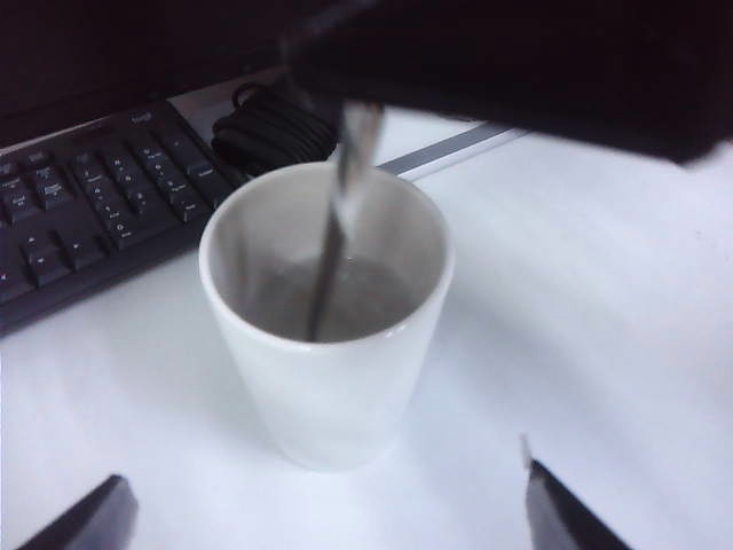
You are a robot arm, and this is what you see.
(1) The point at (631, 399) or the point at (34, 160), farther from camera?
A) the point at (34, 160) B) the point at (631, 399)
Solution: A
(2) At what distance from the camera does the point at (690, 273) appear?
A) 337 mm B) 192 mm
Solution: A
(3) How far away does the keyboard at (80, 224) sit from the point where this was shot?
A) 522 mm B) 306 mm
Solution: B
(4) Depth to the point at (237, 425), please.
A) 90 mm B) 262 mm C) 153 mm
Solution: B
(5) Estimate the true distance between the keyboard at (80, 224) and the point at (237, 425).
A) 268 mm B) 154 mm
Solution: B
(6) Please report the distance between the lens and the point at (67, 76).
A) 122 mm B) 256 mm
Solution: B
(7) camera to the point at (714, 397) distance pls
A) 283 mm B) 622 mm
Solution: A
